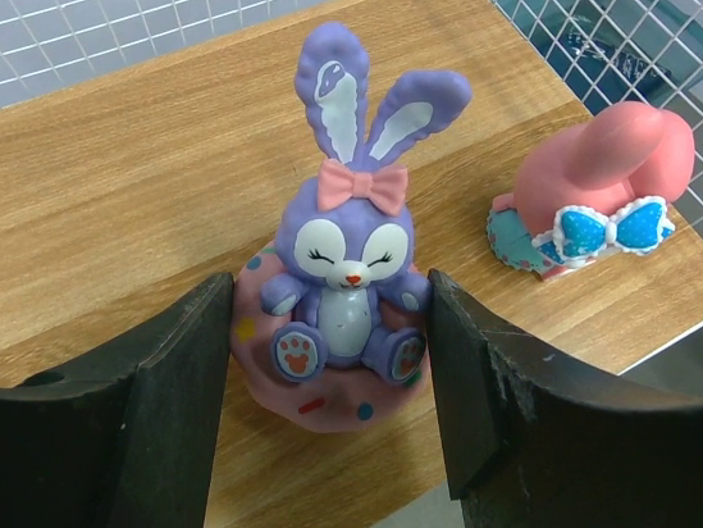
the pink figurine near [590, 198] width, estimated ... 3.5 cm
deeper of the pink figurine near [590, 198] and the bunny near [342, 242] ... the pink figurine
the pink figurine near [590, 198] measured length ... 6.5 cm
